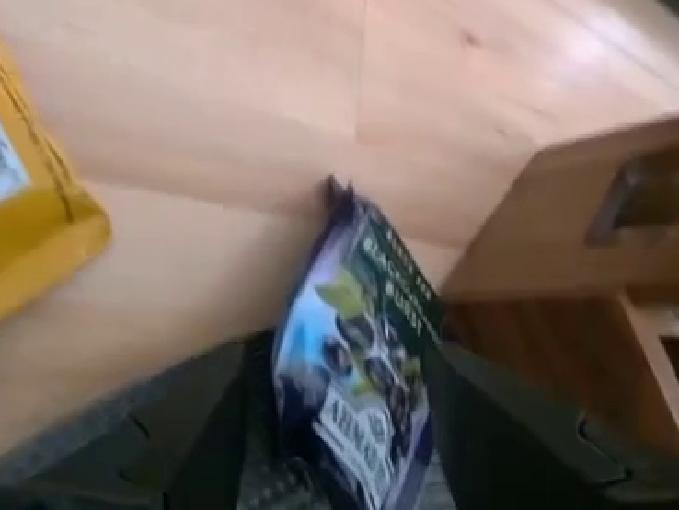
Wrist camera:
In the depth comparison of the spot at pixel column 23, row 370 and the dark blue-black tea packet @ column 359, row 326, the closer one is the spot at pixel column 23, row 370.
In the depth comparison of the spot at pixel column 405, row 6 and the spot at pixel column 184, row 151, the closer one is the spot at pixel column 184, row 151.
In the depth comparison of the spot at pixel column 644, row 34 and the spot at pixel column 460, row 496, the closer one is the spot at pixel column 460, row 496.
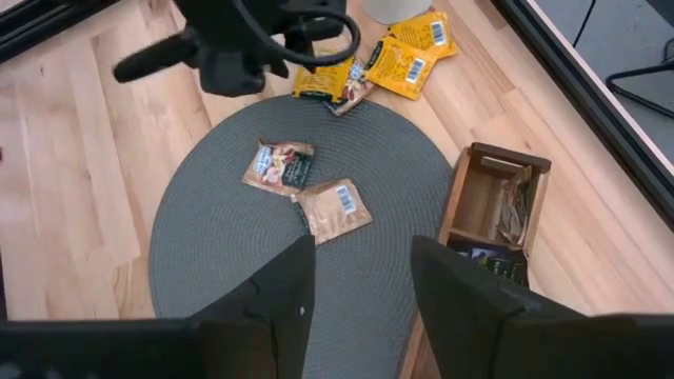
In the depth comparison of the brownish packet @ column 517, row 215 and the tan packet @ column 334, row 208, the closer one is the brownish packet.
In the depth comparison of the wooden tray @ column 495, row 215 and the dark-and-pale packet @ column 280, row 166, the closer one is the wooden tray.
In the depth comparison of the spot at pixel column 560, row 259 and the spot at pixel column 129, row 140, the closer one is the spot at pixel column 560, row 259.
